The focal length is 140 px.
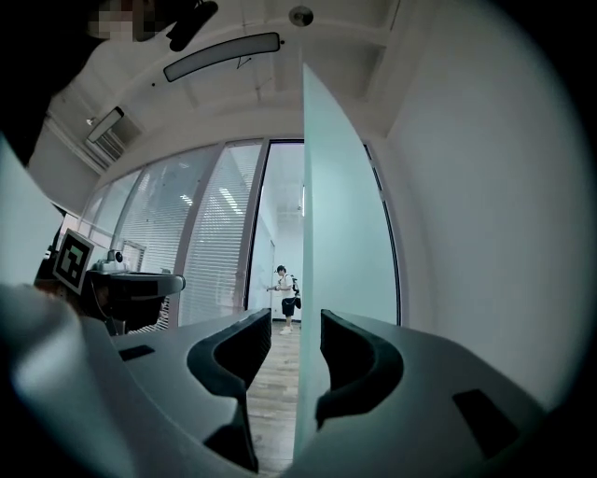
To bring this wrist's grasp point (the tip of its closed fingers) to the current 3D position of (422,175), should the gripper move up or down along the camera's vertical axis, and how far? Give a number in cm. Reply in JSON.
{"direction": "up", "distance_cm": 51.2}

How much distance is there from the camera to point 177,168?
3.322ft

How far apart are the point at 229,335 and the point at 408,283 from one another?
969 millimetres

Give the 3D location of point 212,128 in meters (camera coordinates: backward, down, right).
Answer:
(-1.177, -1.259, -0.957)

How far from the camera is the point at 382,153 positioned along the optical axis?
3.373 feet

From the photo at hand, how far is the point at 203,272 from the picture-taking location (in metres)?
0.754

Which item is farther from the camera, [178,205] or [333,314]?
[178,205]

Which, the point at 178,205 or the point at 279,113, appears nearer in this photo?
the point at 178,205

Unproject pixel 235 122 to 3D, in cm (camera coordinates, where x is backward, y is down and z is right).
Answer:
(-118.7, -128.4, -67.6)

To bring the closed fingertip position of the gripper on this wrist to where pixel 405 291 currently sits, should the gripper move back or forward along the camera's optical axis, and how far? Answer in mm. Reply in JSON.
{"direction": "forward", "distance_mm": 579}

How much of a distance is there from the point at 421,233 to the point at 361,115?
1.558 meters

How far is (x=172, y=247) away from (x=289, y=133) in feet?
4.352

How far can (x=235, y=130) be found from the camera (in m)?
1.135

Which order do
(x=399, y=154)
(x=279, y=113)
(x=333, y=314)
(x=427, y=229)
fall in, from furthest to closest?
(x=279, y=113) > (x=399, y=154) > (x=427, y=229) > (x=333, y=314)

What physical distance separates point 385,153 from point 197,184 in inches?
64.52

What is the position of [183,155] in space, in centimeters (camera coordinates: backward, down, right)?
(-107.4, -87.9, -117.9)

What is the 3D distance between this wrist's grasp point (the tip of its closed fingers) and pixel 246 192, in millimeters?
959

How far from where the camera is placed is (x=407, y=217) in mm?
825

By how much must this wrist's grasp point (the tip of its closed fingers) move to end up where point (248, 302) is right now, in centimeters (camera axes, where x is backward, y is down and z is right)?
(-61.4, 29.4, -26.6)

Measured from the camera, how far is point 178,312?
2.148ft

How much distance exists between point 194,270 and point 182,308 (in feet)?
0.844

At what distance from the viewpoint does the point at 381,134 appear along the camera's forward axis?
1133 mm

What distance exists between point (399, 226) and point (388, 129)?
1.087m

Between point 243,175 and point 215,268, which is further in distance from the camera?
point 243,175

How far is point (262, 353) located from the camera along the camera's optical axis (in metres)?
0.083

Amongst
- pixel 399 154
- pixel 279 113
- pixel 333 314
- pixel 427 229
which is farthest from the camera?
pixel 279 113

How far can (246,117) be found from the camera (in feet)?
3.994
